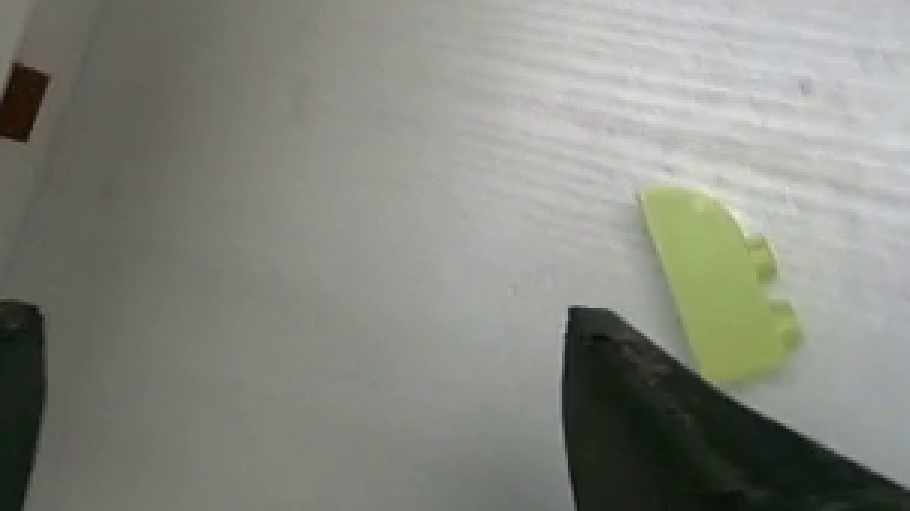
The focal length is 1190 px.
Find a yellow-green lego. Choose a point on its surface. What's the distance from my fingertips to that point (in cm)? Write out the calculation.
Where the fingertips would meet: at (297, 333), depth ≈ 14.9 cm
Yellow-green lego: at (742, 331), depth ≈ 26.3 cm
Ahead = object depth − fingertip depth = 26.3 − 14.9 = 11.4 cm
Right of the fingertips ≈ 9.5 cm
Down from the fingertips ≈ 1.2 cm
Distance = √(ahead² + right² + down²) = √(11.4² + 9.5² + 1.2²) = 14.9 cm
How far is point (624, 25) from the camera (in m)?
0.307
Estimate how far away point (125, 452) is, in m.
0.344
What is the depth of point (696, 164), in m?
0.299
